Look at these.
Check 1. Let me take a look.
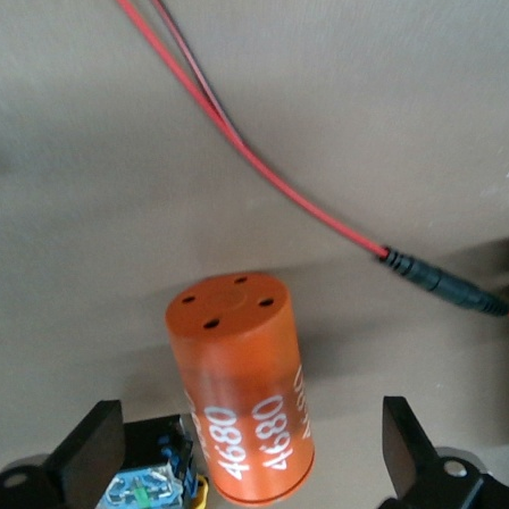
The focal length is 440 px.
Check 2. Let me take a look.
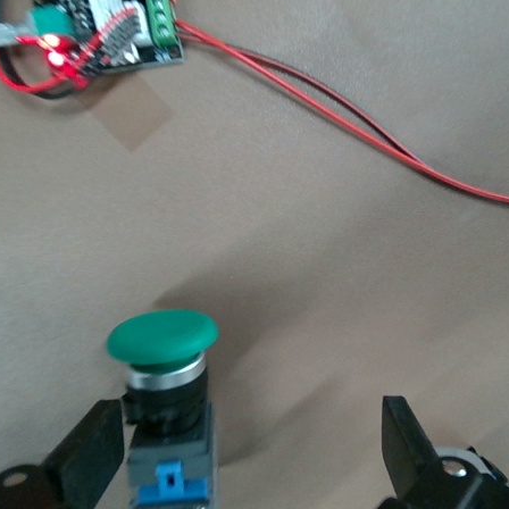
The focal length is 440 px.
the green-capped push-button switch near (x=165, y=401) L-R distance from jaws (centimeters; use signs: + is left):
3
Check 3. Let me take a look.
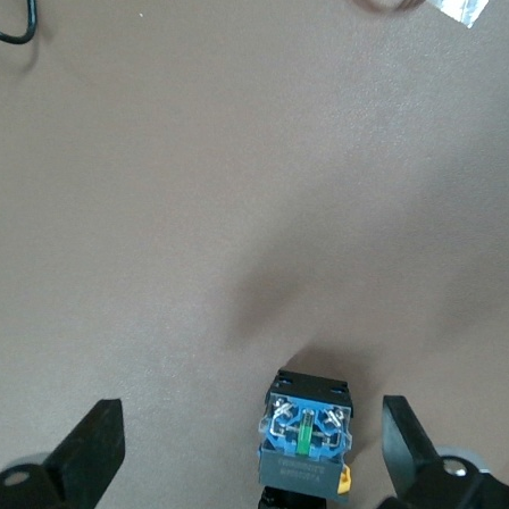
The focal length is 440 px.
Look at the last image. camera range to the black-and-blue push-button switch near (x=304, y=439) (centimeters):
17
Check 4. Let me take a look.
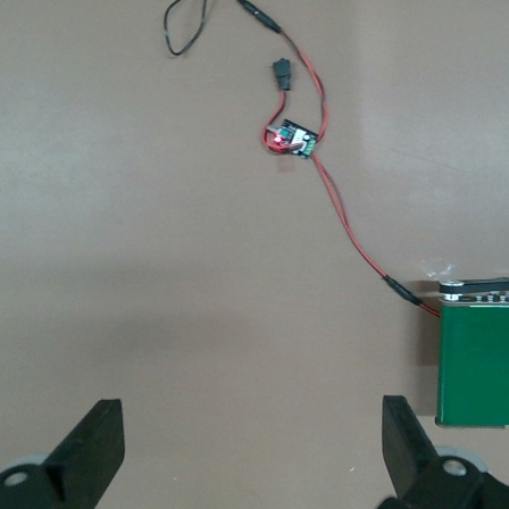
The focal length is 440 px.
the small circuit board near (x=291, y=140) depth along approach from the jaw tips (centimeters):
42
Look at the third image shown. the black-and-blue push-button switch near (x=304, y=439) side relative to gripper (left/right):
right
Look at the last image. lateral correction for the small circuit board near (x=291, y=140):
right
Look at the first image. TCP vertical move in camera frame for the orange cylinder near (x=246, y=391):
up
